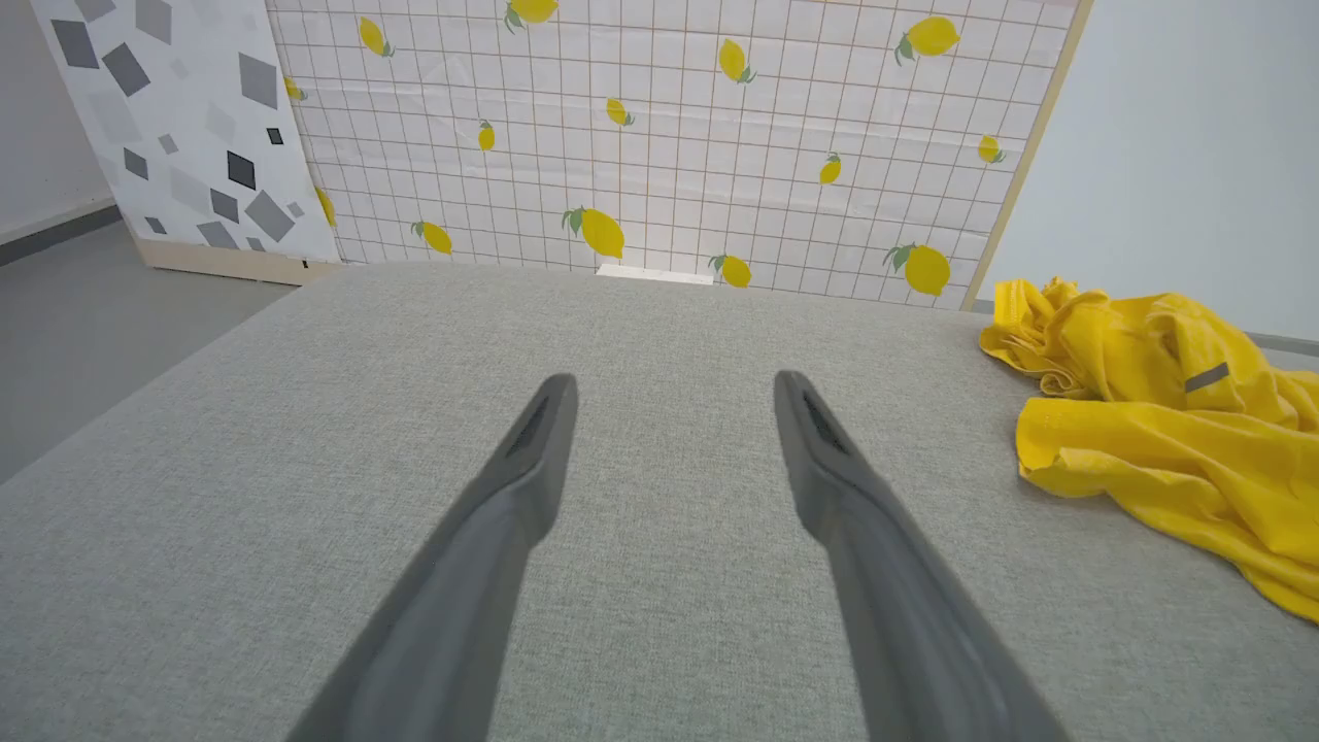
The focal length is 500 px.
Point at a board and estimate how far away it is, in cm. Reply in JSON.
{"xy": [671, 135], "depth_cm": 81.5}
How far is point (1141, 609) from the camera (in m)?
0.186
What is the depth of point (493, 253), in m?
0.968
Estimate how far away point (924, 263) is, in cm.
86.5
